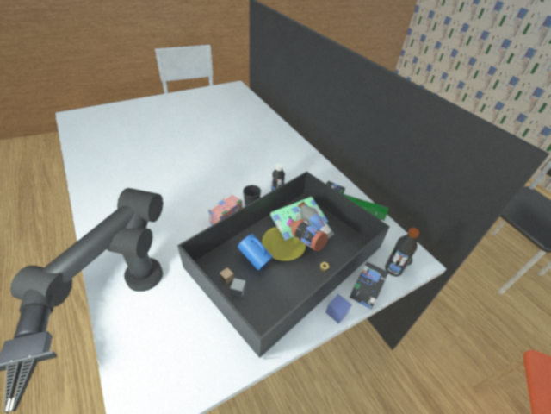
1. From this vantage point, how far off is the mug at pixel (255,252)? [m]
1.05 m.
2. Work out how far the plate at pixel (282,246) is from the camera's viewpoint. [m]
1.16 m.
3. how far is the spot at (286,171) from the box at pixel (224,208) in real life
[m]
0.43 m.
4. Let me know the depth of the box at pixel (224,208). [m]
1.18 m.
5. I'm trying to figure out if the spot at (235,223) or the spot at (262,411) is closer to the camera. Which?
The spot at (235,223).
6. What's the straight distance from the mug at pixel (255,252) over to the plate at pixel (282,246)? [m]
0.15 m.
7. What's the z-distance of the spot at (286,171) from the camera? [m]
1.49 m.
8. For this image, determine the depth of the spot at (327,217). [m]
1.29 m.
